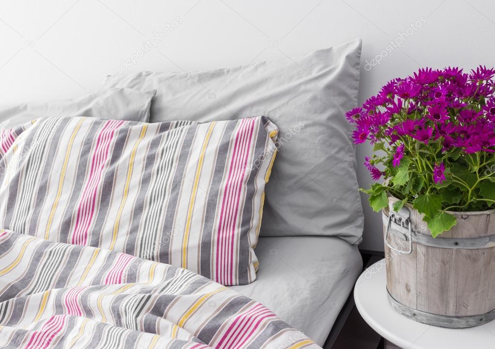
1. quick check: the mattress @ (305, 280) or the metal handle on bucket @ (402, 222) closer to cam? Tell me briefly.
The metal handle on bucket, it seems.
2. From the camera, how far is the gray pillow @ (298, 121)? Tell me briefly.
Looks like 5.6 feet.
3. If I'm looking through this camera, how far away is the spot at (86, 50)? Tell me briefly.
Maybe 7.1 feet.
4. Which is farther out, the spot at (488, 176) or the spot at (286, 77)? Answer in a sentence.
The spot at (286, 77) is further away.
